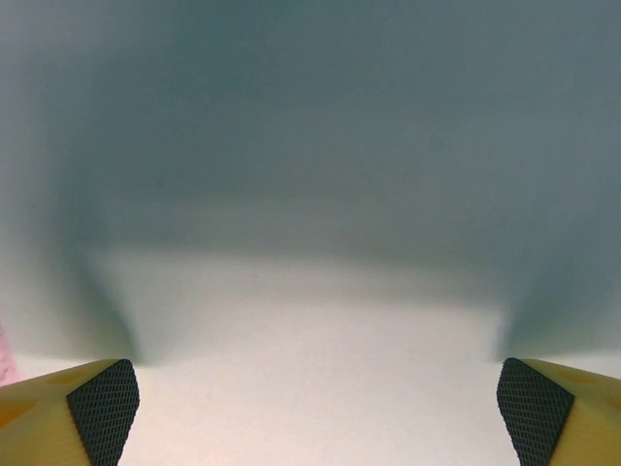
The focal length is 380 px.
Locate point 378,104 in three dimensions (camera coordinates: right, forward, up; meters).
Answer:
(0.013, 0.071, 0.025)

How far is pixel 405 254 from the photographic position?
86 mm

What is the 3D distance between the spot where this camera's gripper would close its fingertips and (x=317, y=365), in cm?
0.7

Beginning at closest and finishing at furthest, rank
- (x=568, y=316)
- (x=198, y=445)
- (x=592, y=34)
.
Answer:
1. (x=592, y=34)
2. (x=568, y=316)
3. (x=198, y=445)

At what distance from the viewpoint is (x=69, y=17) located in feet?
0.21

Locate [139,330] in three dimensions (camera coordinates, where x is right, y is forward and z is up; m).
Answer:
(-0.044, 0.095, -0.024)

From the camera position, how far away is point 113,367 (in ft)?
0.27

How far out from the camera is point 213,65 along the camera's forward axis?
0.224 ft

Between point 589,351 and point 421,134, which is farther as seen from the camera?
point 589,351

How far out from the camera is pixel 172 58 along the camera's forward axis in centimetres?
6.8

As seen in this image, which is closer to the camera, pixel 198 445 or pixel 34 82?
pixel 34 82

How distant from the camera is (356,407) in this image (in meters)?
0.11

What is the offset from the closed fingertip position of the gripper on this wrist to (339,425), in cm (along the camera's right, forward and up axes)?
(0.7, 1.8, -2.1)

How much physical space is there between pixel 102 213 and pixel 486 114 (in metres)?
0.08

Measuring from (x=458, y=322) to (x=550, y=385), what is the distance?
0.02m

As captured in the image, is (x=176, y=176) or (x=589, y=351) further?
(x=589, y=351)

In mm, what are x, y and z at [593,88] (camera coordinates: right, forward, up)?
(52, 70, 28)

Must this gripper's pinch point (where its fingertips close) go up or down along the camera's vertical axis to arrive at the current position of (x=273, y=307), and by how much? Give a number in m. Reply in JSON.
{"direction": "up", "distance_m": 0.018}

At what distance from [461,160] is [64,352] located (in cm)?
10.8

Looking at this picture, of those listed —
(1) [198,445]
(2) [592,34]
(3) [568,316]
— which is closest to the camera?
(2) [592,34]

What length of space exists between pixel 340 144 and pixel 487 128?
29 millimetres

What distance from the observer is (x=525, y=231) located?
0.273ft

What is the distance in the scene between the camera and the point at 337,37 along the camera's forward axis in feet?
0.22

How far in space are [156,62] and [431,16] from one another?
0.05 metres

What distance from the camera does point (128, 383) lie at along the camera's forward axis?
0.09 m

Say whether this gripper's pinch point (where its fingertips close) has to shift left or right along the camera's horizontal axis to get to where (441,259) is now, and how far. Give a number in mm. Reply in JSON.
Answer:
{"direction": "right", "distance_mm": 28}

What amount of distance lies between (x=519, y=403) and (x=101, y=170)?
103mm
